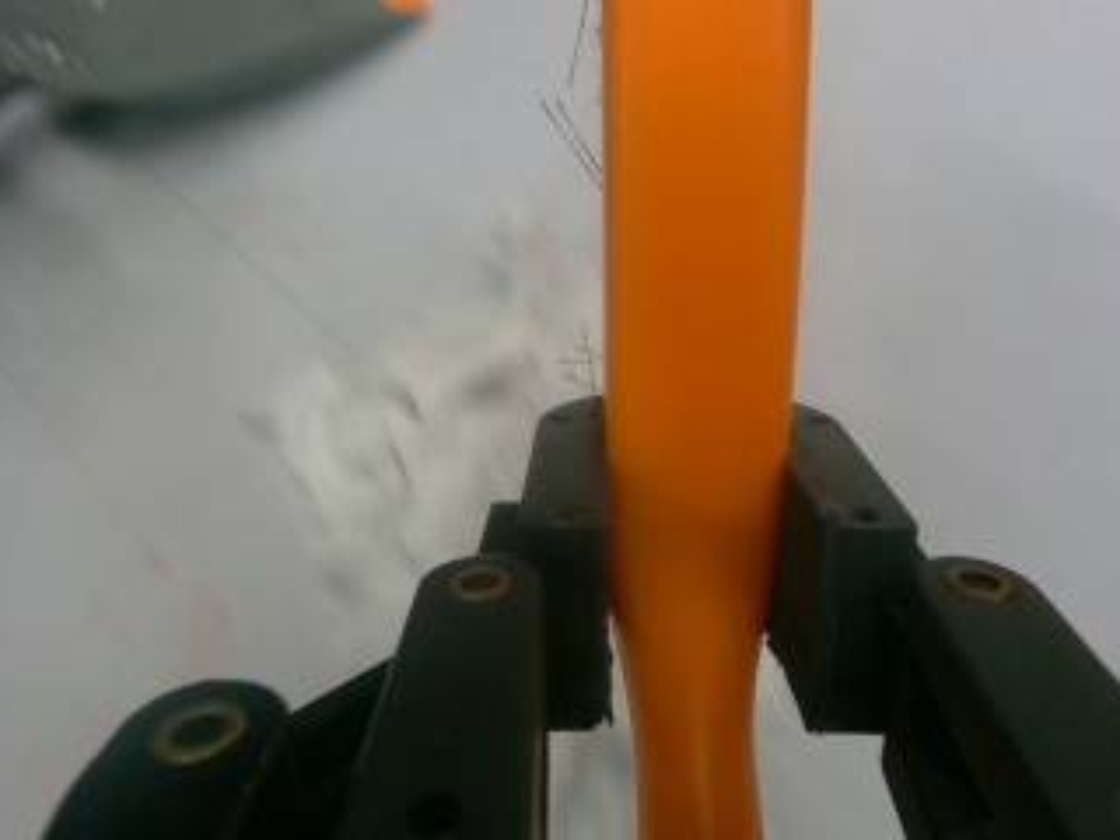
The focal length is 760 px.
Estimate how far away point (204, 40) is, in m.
0.345
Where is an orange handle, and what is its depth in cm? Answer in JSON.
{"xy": [705, 57], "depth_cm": 7.7}
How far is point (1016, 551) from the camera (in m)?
0.211
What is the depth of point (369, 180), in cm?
30.0
